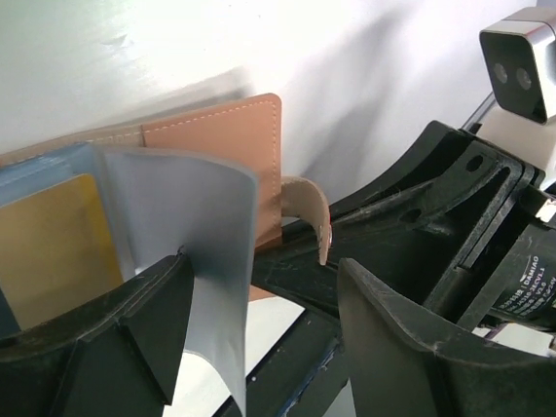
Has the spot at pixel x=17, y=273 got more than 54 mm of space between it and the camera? yes
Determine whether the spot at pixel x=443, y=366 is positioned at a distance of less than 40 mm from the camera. no
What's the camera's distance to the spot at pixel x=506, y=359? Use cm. The camera is 6.0 cm from the spot at pixel x=506, y=359.
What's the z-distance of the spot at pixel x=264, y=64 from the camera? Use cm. Around 18.9 cm.
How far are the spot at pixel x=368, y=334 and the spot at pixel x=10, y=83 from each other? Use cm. They're about 11.6 cm apart.
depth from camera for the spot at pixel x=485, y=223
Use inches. About 6.8 in.
